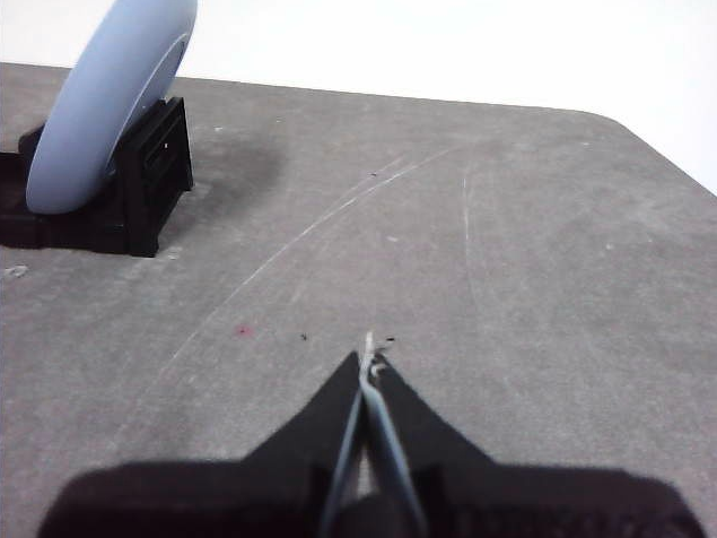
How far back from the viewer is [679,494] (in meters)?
0.238

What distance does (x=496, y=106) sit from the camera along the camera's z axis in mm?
748

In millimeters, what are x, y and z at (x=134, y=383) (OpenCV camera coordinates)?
(-115, 59, 265)

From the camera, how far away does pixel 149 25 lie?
0.284 m

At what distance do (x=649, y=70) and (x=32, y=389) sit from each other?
806 mm

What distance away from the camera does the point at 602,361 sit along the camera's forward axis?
0.310 m

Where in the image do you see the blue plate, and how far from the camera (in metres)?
(110,98), 0.279 metres

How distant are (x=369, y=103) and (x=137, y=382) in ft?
1.778

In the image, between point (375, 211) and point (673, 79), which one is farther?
point (673, 79)

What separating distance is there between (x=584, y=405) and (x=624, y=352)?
63 mm

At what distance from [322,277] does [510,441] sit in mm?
165

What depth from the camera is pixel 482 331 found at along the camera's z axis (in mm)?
324

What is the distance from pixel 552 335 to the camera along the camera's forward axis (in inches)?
12.83

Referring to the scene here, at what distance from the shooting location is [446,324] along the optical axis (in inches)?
12.85

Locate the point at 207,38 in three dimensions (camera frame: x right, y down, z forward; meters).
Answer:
(-0.201, -0.306, 0.682)

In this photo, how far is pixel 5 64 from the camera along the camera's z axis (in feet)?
2.268

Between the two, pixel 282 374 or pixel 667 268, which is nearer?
pixel 282 374

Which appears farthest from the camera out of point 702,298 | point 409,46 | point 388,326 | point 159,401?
point 409,46
